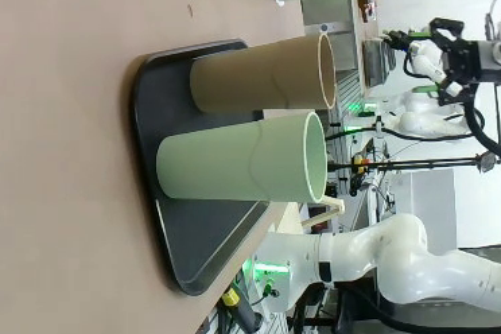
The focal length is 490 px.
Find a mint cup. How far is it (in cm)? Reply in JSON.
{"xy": [272, 158], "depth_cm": 41.6}
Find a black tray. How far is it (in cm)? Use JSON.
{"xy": [201, 232], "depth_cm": 59.8}
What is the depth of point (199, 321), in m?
0.549
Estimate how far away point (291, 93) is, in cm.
48.7
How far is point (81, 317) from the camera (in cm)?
35.2
